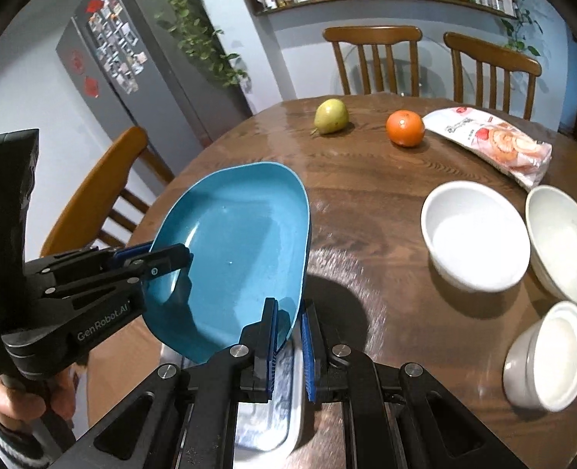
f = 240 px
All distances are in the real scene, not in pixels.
direct distance the spot at pixel (365, 273)–the spot at pixel (389, 151): 7.9 inches.
additional distance the spot at pixel (429, 122) beyond the spot at pixel (275, 188): 6.0 inches.
viewer distance to the spot at pixel (488, 261): 6.7 inches.
the spot at pixel (429, 122)–the spot at pixel (275, 188) distance: 12.7 inches.
the spot at pixel (320, 110) depth from viewpoint: 13.7 inches.
